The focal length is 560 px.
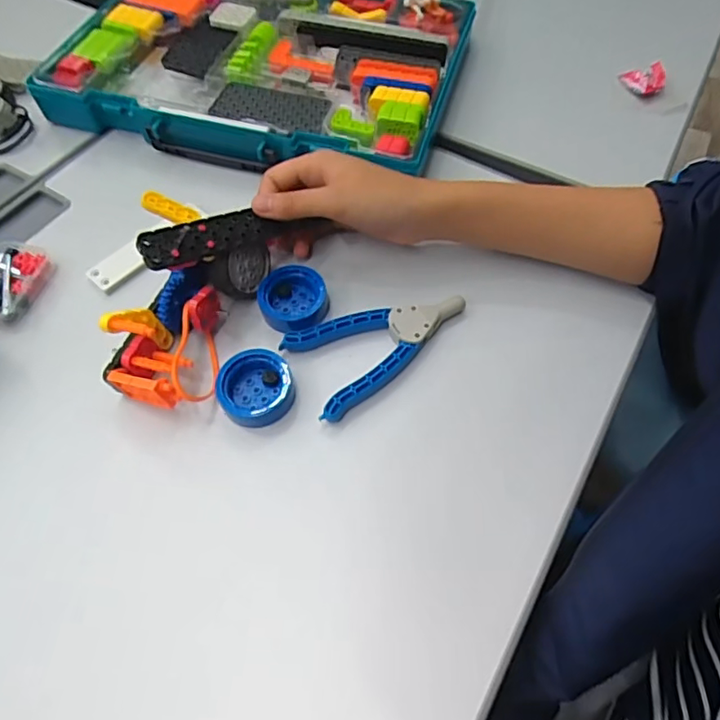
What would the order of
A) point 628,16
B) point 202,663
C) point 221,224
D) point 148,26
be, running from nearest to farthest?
point 202,663
point 221,224
point 148,26
point 628,16

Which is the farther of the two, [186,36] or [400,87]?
[186,36]

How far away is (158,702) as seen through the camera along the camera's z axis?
327 mm

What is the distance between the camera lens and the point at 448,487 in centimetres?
36.8

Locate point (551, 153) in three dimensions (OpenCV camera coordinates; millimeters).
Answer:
(296, -320, 833)

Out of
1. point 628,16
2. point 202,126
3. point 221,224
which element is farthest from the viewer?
point 628,16

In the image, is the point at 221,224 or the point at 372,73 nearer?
the point at 221,224

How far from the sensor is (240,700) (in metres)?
0.331

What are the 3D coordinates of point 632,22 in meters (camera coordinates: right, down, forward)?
(0.437, -0.541, 0.845)

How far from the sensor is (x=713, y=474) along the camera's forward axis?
0.201 metres

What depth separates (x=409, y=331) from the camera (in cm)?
38.6

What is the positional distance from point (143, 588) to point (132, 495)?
5.5cm

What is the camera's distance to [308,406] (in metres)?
0.379

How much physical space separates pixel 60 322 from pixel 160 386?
124 mm

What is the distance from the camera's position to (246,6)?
0.549 metres

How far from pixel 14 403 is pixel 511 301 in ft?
1.155

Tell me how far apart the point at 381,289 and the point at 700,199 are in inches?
8.86

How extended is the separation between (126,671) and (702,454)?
31.9 cm

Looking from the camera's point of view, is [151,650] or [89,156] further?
[89,156]

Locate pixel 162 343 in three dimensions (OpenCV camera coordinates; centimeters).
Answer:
(-13.7, -1.3, 39.7)

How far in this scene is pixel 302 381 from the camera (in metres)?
0.387

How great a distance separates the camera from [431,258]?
435 millimetres

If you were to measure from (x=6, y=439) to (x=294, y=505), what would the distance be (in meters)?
0.188
